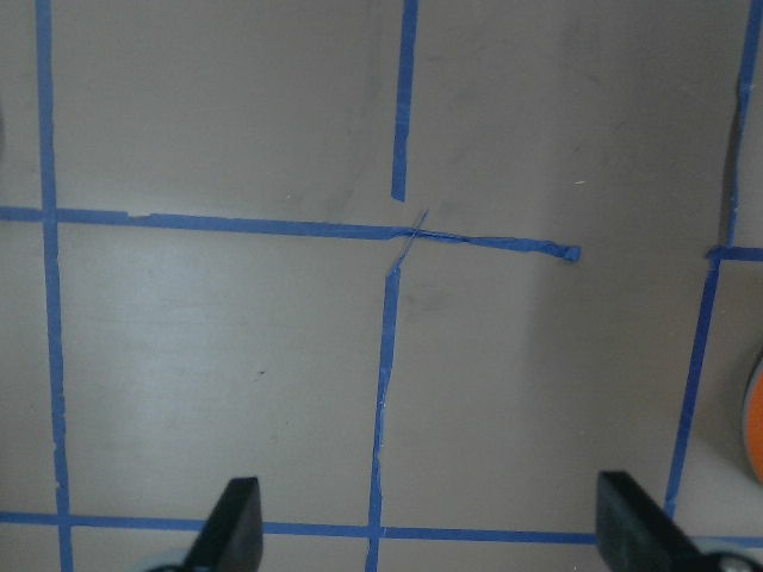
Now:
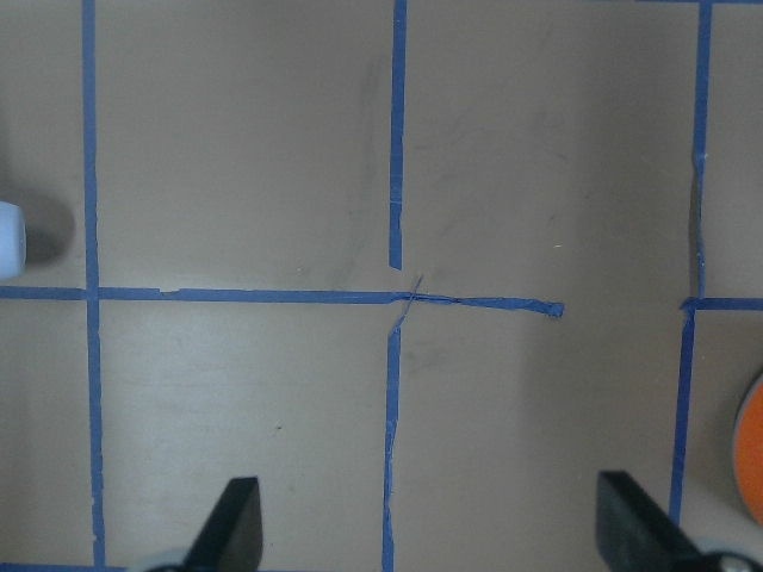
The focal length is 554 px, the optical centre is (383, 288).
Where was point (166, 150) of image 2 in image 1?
[134, 48]
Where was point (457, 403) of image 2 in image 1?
[458, 351]
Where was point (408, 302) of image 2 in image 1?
[410, 238]
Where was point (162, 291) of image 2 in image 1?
[131, 215]
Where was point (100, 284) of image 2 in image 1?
[58, 204]
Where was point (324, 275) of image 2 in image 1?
[317, 205]
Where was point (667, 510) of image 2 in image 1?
[670, 469]
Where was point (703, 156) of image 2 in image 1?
[750, 87]
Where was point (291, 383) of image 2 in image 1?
[276, 324]
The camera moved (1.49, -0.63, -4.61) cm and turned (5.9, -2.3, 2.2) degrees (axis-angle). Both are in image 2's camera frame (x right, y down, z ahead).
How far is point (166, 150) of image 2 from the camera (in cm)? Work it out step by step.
In image 1: (134, 48)
Lens distortion: small
With the camera's turn undone = (134, 48) rotated by (-5.9, 2.3, -2.2) degrees = (161, 125)
Parallax in y = 125 - 150 = -25 px
Pixels from centre = 125 - 288 = -163 px
Depth = (focal length * move down - pixels from centre * move ahead) / parallax = (554 * (-0.63) - (-163) * (-4.61)) / (-25) = (-349.02 - 751.43) / (-25) = -1100.45 / (-25) = 44.0 cm
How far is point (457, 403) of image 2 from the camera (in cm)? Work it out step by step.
In image 1: (458, 351)
Lens distortion: small
With the camera's turn undone = (458, 351) rotated by (-5.9, 2.3, -2.2) degrees = (486, 407)
Parallax in x = 486 - 457 = 29 px
Pixels from centre = 486 - 383 = 103 px
Depth = (focal length * move right - pixels from centre * move ahead) / parallax = (554 * 1.49 - 103 * (-4.61)) / 29 = (825.46 - (-474.83)) / 29 = 1300.29 / 29 = 44.8 cm
